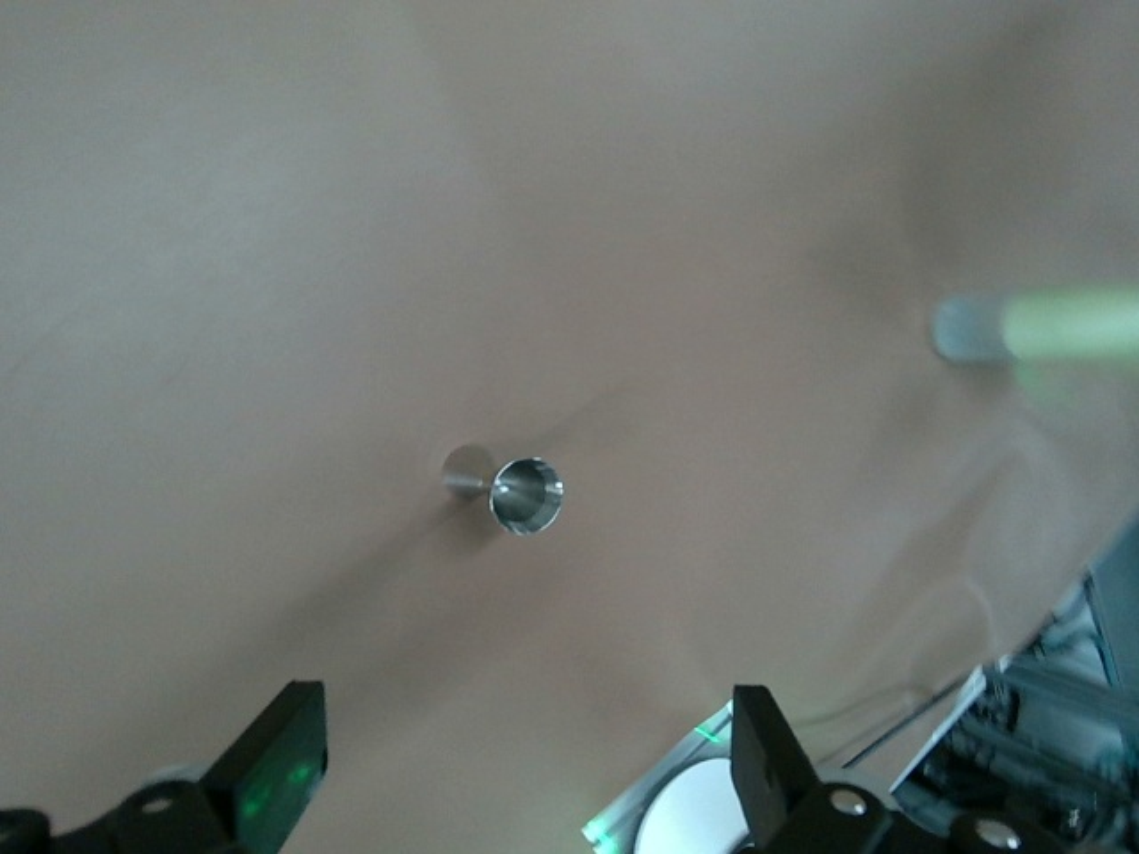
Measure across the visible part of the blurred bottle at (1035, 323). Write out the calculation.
Physical span ≈ 7.3 cm
Edge pixels: (1034, 292), (1037, 363)
Span in the image = √((1037 - 1034)² + (363 - 292)²) = 71 px
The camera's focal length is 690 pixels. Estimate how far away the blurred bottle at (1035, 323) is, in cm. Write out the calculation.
Depth = focal length · physical span / span in the image = 690 · 7.3 / 71 = 70.9 cm
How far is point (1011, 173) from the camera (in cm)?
79.5
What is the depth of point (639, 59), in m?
0.558
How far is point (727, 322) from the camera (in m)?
0.624
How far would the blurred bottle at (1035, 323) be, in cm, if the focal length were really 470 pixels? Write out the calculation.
Depth = focal length · physical span / span in the image = 470 · 7.3 / 71 = 48.3 cm
